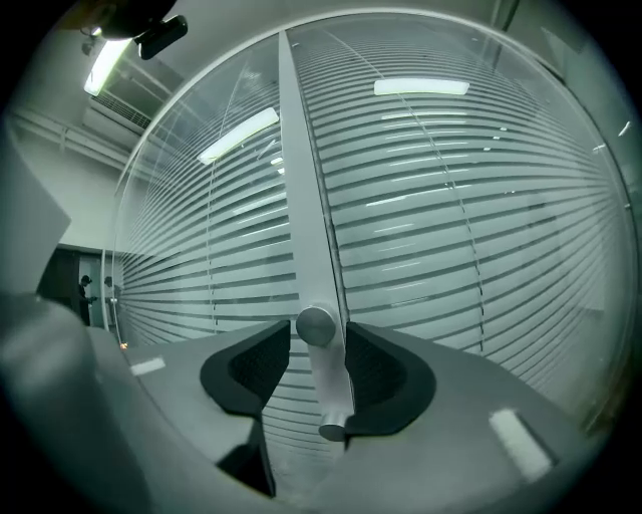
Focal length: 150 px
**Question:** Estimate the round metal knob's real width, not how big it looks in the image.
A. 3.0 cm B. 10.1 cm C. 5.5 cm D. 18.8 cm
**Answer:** A. 3.0 cm

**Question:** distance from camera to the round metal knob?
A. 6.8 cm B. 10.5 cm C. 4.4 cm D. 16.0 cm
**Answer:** B. 10.5 cm

